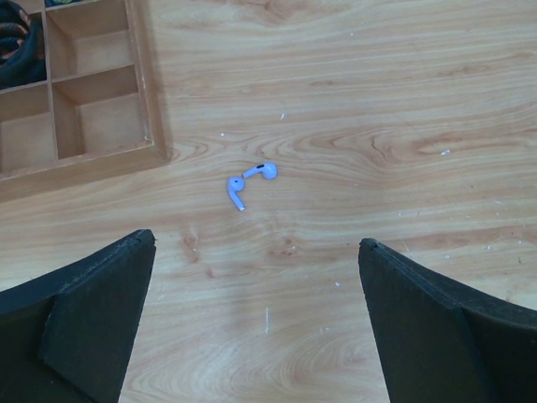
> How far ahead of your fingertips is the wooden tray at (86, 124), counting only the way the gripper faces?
Only counting the approach direction, the wooden tray at (86, 124) is forward of the fingertip plane by 216 mm.
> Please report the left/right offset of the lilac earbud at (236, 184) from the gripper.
Seen from the wrist camera, the lilac earbud at (236, 184) is offset from the fingertips by 21 mm left.
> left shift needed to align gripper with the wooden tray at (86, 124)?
Yes.
